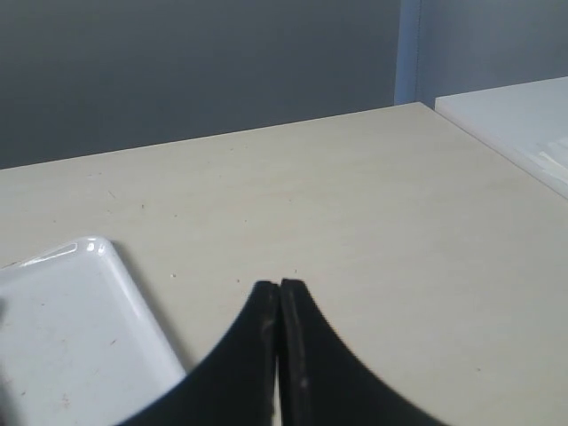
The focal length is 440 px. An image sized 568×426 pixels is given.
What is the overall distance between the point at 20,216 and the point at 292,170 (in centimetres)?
31.8

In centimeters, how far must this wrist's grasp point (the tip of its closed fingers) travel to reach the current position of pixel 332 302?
24.5

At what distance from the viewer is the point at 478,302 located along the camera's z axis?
345 mm

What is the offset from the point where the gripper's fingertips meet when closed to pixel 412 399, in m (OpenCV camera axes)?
(0.084, 0.100, 0.164)

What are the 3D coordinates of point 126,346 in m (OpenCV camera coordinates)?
(-0.118, 0.115, 0.334)

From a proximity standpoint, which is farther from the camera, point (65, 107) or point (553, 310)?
point (65, 107)

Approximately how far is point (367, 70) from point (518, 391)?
0.697 meters

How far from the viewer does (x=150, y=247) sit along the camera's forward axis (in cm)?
43.6

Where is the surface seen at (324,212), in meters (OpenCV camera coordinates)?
(0.044, 0.019, 0.459)

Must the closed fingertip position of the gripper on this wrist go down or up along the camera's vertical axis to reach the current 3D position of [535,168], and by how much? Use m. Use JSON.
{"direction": "up", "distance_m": 0.061}

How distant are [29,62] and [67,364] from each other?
1.625 feet

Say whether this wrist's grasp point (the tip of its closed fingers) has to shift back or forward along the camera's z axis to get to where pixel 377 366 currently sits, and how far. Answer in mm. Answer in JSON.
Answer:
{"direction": "forward", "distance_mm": 185}

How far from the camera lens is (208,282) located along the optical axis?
0.387m

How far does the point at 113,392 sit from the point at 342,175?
0.326 meters

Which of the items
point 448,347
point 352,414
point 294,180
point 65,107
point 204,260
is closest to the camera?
point 352,414

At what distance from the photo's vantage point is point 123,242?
44.7 cm

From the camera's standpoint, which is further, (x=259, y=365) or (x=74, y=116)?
(x=74, y=116)

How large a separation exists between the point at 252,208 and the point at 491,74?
0.662 meters

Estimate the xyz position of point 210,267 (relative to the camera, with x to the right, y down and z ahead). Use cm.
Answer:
(-6.6, 6.7, 40.3)

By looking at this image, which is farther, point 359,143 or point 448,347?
point 359,143

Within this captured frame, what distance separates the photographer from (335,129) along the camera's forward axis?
24.54 inches

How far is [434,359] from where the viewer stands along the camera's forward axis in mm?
306

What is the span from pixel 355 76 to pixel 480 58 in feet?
0.845

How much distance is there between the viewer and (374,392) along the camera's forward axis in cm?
6.8

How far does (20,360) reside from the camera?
0.333 m

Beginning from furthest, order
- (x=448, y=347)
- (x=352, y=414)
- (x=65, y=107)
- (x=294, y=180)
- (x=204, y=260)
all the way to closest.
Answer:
(x=65, y=107) > (x=294, y=180) > (x=204, y=260) > (x=448, y=347) > (x=352, y=414)

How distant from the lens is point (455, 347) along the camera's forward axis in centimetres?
31.3
